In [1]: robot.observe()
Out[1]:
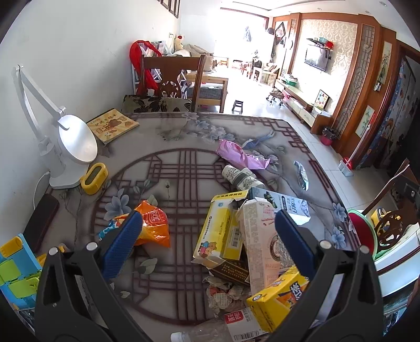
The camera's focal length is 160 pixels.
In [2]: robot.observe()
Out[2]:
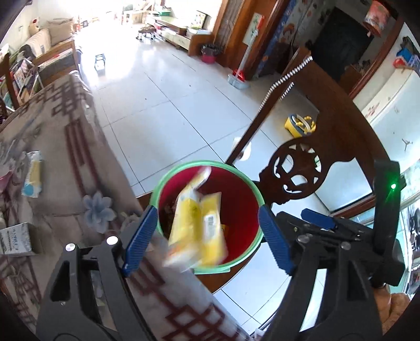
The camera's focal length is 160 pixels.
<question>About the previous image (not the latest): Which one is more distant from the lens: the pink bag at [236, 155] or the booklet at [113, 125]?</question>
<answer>The booklet lies farther out.</answer>
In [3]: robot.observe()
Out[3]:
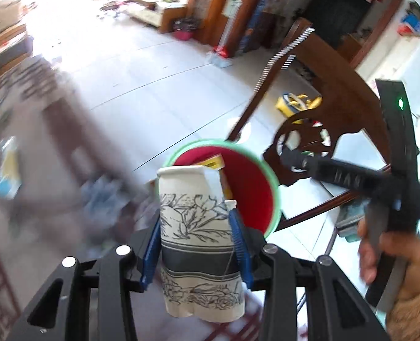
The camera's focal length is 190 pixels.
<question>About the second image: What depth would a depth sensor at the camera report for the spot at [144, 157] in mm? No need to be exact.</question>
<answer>The spot at [144, 157] sits about 1063 mm away.</answer>
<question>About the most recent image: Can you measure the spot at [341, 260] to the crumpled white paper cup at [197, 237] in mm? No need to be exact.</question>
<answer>They're about 1731 mm apart.</answer>
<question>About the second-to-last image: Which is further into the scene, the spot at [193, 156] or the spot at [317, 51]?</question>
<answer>That would be the spot at [317, 51].</answer>
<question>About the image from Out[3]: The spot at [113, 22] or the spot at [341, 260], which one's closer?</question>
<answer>That's the spot at [341, 260].</answer>
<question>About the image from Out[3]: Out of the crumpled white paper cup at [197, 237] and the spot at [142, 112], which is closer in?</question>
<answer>Looks like the crumpled white paper cup at [197, 237].</answer>
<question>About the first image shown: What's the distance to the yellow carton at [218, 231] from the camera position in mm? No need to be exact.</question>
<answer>Depth: 248 mm.</answer>
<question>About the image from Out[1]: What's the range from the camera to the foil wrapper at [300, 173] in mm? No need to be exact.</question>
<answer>That's 394 mm.</answer>
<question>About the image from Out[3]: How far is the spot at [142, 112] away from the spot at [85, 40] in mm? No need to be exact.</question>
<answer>roughly 1530 mm</answer>
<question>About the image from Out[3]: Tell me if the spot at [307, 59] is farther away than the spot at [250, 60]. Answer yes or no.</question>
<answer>No.</answer>
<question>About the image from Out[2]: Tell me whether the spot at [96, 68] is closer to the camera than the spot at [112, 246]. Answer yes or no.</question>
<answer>No.</answer>
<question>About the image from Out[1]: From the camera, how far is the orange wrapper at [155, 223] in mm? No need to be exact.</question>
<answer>260 mm from the camera.</answer>
